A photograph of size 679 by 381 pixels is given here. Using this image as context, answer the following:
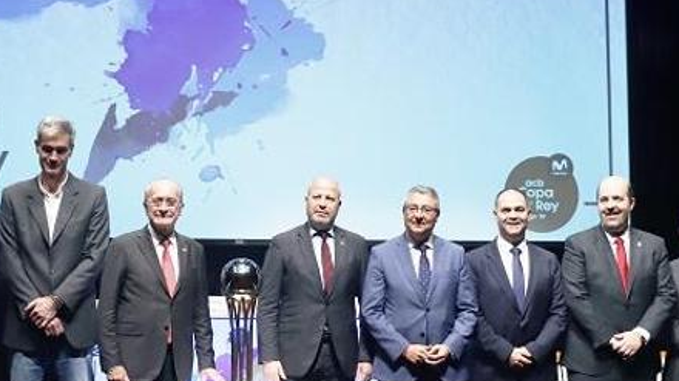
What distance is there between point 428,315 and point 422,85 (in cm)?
214

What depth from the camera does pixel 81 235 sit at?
4220mm

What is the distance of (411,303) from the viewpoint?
14.2 feet

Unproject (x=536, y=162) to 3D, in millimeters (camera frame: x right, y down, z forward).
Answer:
(1098, -153, 6165)

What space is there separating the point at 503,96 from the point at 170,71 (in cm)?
188

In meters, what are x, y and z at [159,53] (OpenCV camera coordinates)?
(-1.01, -0.77, 6.06)

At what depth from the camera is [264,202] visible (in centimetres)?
605

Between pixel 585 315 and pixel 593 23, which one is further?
pixel 593 23

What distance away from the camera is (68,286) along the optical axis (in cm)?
411

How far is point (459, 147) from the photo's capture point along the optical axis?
614 centimetres

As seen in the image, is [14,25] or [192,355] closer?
[192,355]

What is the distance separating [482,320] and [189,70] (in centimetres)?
249

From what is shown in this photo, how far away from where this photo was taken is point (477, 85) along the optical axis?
620 centimetres

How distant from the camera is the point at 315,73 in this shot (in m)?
6.13

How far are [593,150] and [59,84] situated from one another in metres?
3.00

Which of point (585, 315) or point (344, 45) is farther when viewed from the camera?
point (344, 45)

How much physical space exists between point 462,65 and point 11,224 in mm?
2932

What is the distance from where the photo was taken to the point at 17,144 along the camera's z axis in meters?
5.87

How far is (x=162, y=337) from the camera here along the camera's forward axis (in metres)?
4.10

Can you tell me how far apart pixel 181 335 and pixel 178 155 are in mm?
2041

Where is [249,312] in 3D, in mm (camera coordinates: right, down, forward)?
(-355, 479, 4217)
